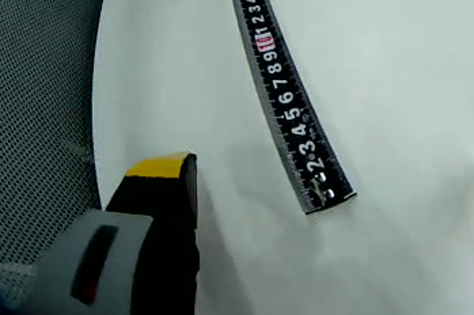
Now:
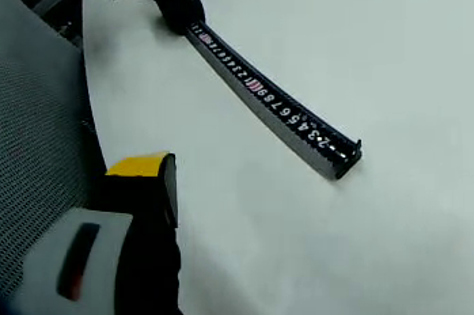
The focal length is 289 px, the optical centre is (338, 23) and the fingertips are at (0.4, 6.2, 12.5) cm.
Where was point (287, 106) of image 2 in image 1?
[291, 90]
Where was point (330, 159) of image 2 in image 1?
[311, 195]
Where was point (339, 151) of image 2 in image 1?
[327, 186]
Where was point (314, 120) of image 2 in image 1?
[315, 126]
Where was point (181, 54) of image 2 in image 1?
out of view
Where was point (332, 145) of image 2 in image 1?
[322, 173]
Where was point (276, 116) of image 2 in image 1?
[271, 101]
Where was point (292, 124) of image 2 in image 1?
[287, 120]
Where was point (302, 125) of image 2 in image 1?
[298, 127]
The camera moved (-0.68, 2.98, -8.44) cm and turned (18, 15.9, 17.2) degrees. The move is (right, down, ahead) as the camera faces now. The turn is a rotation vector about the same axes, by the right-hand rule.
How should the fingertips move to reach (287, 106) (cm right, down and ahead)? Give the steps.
Same point in image 1: (291, 90)
Lens distortion: small
Without the rotation = (291, 90) rotated by (-18, -15.9, -17.2) degrees = (233, 236)
Shift in y = 236 - 106 = 130 px
Pixels from centre = 236 - 23 = 213 px
Depth = (focal length × move down - pixels from centre × move ahead) / shift = (289 × 2.98 - 213 × (-8.44)) / 130 = (861.22 - (-1797.72)) / 130 = 2658.94 / 130 = 20.5 cm
Right of the camera ≈ -3.8 cm
Down from the camera ≈ 6.1 cm
From the fingertips = (right, down, depth) - fingertips = (-3.8, 6.1, 20.5) - (0.4, 6.2, 12.5) = (-4.2, -0.1, 8.0) cm
Is that point where the fingertips would close? no
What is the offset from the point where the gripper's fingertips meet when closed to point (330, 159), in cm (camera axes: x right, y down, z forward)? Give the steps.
Same point in image 1: (311, 195)
Lens distortion: large, but it mostly cancels out here
Without the rotation = (311, 195) rotated by (-18, -15.9, -17.2) degrees = (295, 381)
Shift in y = 381 - 159 = 222 px
Pixels from centre = 381 - 23 = 358 px
Depth = (focal length × move down - pixels from centre × move ahead) / shift = (289 × 2.98 - 358 × (-8.44)) / 222 = (861.22 - (-3021.52)) / 222 = 3882.74 / 222 = 17.5 cm
Right of the camera ≈ -0.5 cm
Down from the camera ≈ 8.9 cm
From the fingertips = (right, down, depth) - fingertips = (-0.5, 8.9, 17.5) - (0.4, 6.2, 12.5) = (-0.9, 2.7, 5.0) cm
Is that point where the fingertips would close? no
